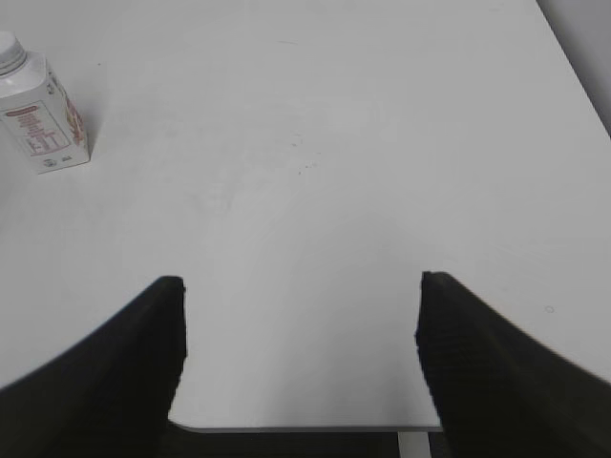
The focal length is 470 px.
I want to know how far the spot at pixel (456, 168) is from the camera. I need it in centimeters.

45.0 centimeters.

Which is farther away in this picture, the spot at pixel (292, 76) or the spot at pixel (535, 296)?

The spot at pixel (292, 76).

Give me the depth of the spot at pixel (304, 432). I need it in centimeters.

31.6 centimeters.

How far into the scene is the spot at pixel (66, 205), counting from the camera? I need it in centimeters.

42.9 centimeters.

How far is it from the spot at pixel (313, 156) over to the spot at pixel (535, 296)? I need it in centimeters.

23.0 centimeters.

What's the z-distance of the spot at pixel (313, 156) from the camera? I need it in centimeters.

46.2 centimeters.

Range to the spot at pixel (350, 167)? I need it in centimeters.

45.3 centimeters.

